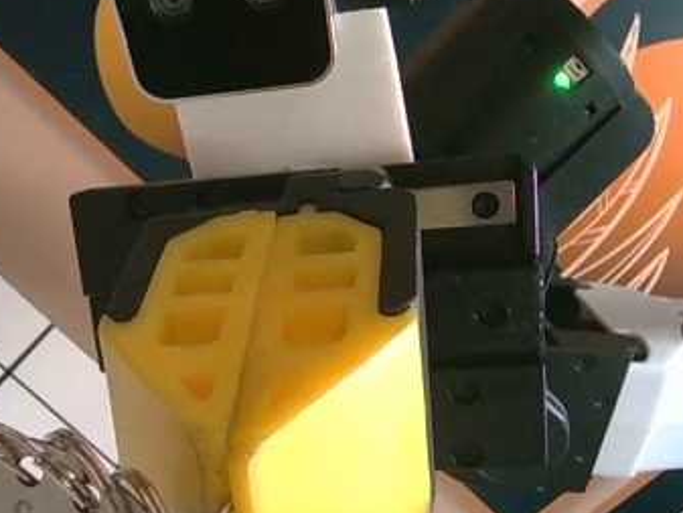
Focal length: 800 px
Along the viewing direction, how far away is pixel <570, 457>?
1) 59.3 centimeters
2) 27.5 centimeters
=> 2) 27.5 centimeters
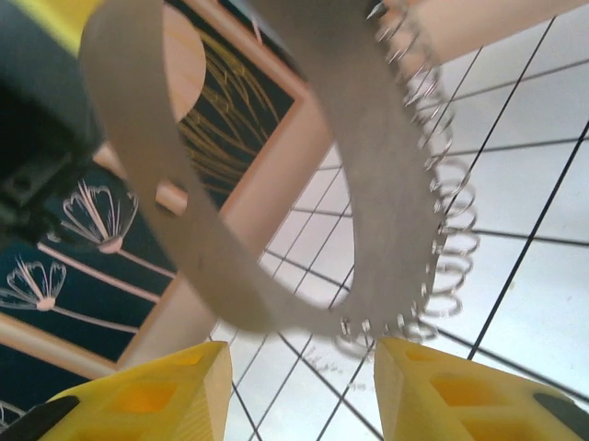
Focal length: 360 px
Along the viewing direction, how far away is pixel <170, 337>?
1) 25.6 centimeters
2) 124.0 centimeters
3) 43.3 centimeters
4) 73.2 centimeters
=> 4) 73.2 centimeters
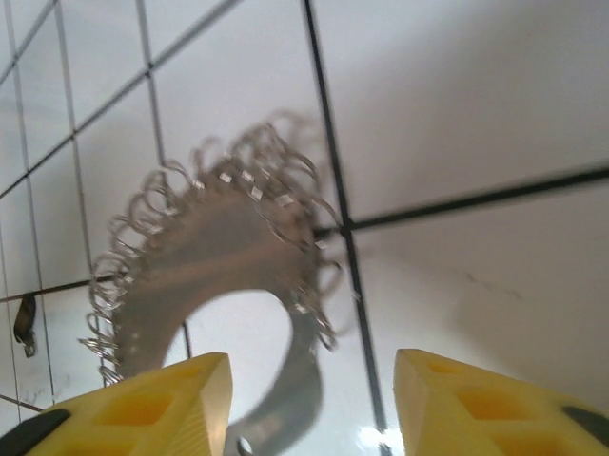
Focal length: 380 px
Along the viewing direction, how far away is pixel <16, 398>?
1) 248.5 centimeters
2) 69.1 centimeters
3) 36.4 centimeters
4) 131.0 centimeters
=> 3) 36.4 centimeters
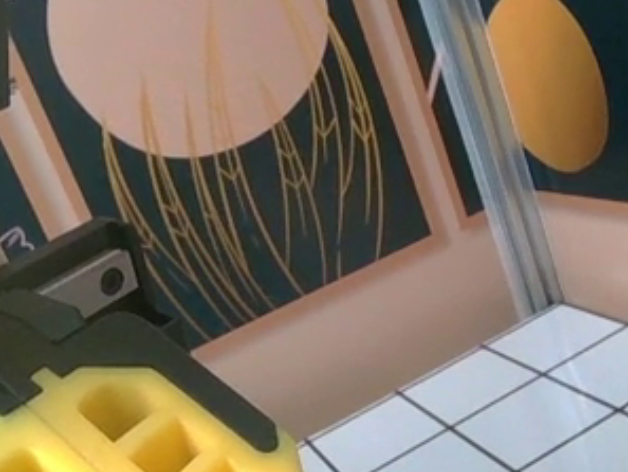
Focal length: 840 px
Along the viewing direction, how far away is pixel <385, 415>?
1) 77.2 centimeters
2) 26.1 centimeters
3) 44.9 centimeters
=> 1) 77.2 centimeters
